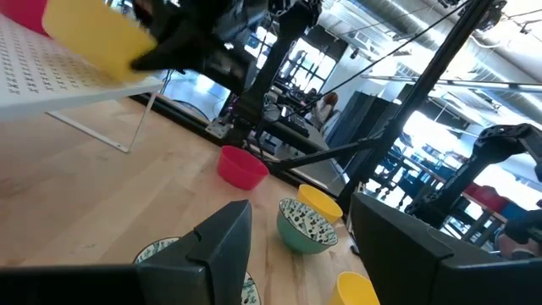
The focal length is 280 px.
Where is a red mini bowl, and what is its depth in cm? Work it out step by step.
Position in the image: (243, 170)
Opposite edges: (220, 155), (259, 181)
Size in the image = sqrt((259 - 220)^2 + (181 - 155)^2) = 47 px
True size: about 9.7 cm
Depth = focal length * true size / size in the image = 280 * 9.7 / 47 = 57.8 cm
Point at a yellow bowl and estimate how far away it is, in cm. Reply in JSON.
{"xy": [354, 292], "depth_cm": 40.5}
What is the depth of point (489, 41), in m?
3.713
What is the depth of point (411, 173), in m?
4.339
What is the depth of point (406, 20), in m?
4.067
